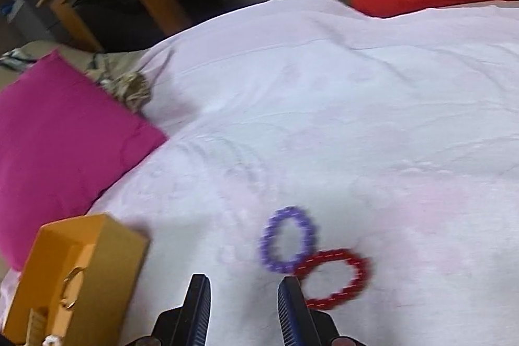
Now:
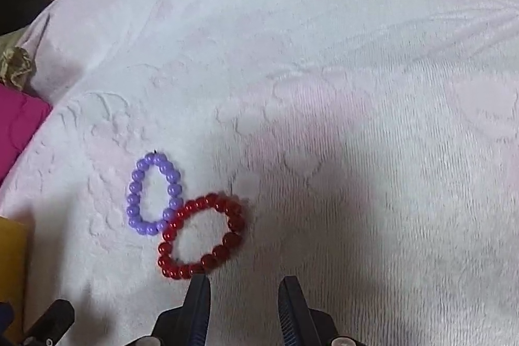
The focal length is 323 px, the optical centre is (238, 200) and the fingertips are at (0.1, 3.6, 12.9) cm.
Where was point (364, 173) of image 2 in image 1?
[457, 250]
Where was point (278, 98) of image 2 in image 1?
[402, 186]
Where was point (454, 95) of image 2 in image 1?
out of view
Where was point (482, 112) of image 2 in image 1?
out of view
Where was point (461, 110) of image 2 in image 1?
out of view
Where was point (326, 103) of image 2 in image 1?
[437, 197]
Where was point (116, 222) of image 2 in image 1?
[247, 256]
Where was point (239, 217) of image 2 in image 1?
[362, 270]
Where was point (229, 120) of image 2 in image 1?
[362, 195]
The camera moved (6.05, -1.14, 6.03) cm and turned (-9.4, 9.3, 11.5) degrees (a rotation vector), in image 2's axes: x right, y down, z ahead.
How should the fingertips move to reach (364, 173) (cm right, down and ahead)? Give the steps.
Same point in image 1: (457, 250)
Lens distortion: too large to triangulate
Estimated depth ≈ 15.2 cm
Right of the camera ≈ 6.3 cm
Down from the camera ≈ -1.4 cm
Offset = (right, down, depth) - fingertips = (6.3, -1.4, 15.2) - (0.1, 3.6, 12.9) = (6.2, -5.0, 2.3) cm
Would closing now pinch that exact spot? no
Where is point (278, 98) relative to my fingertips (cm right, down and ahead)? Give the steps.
Same point in image 1: (402, 186)
Lens distortion: too large to triangulate
Estimated depth ≈ 19.0 cm
Right of the camera ≈ 2.4 cm
Down from the camera ≈ -6.3 cm
Offset = (right, down, depth) - fingertips = (2.4, -6.3, 19.0) - (0.1, 3.6, 12.9) = (2.3, -9.9, 6.1) cm
Would closing now pinch that exact spot? no
